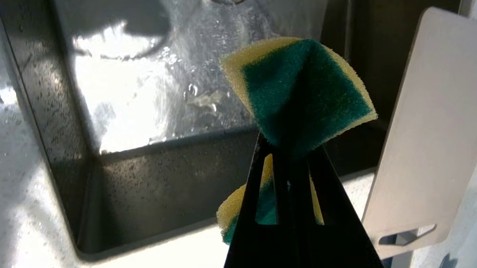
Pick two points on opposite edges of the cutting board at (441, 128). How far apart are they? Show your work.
Physical size ≈ 37.0 cm
Edge pixels: (404, 252), (475, 20)
Size in pixels = √((475 − 404)² + (252 − 20)²) = 243 px
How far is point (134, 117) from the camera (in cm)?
46.3
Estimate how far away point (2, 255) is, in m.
0.249
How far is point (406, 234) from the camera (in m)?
0.513
